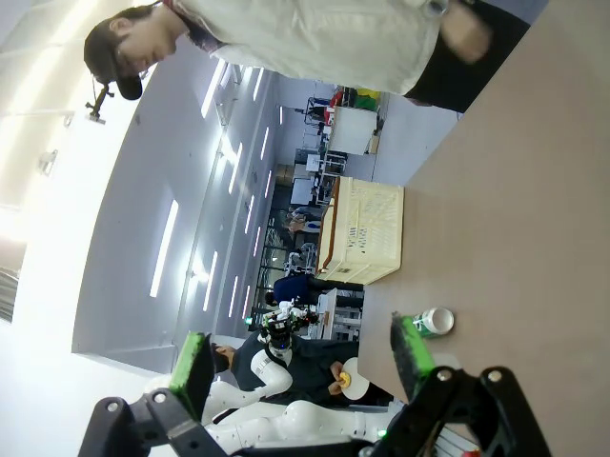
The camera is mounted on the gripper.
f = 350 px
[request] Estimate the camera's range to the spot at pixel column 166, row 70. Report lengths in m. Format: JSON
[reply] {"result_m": 2.89}
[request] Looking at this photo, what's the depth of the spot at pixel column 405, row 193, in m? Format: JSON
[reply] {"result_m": 0.98}
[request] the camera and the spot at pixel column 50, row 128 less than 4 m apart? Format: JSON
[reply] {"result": true}
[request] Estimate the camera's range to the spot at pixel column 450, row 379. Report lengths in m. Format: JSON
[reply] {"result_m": 0.10}
